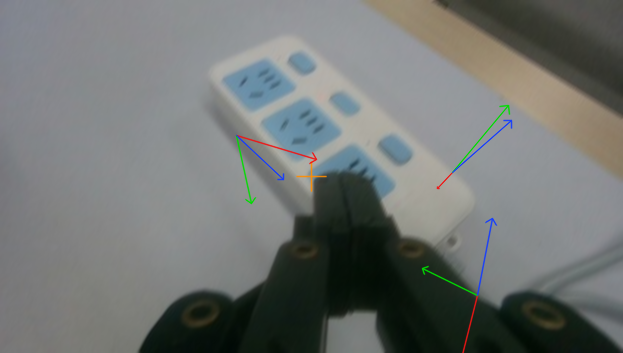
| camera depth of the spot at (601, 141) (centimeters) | 26.4 |
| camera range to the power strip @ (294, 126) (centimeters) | 18.4 |
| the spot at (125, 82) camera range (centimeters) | 22.8 |
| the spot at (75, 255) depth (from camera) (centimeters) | 16.8 |
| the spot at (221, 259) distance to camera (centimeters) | 17.4 |
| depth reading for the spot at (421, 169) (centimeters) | 17.5 |
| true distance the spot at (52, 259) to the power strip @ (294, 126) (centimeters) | 14.7 |
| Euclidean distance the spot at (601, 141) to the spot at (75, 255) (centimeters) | 38.6 |
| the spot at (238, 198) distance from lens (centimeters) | 19.2 |
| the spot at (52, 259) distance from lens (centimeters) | 16.6 |
